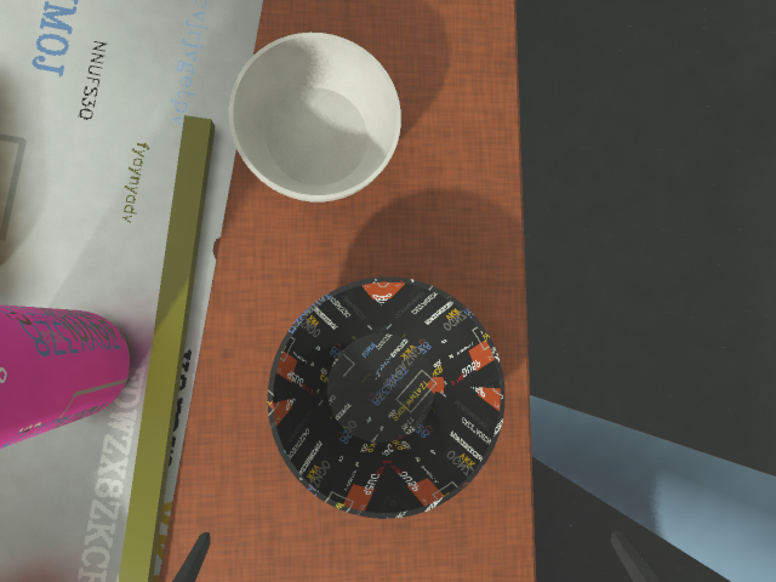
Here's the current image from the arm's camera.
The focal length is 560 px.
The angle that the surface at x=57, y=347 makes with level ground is 90 degrees.
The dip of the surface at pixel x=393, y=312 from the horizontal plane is 55 degrees.
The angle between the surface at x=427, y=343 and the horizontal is 53 degrees.
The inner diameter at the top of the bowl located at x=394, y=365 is 0.105 metres.
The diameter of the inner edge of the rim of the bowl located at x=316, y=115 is 0.077 metres.
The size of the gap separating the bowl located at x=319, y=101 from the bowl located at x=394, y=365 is 0.041 metres.
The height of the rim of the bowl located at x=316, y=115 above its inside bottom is 0.029 metres.
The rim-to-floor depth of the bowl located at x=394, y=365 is 0.036 metres.
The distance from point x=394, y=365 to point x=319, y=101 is 0.145 metres.
